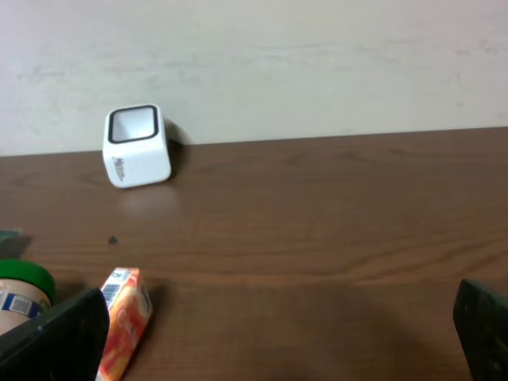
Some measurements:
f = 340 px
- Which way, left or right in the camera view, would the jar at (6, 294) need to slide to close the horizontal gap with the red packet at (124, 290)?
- Right.
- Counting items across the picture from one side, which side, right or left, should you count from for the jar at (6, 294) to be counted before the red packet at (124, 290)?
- Left.
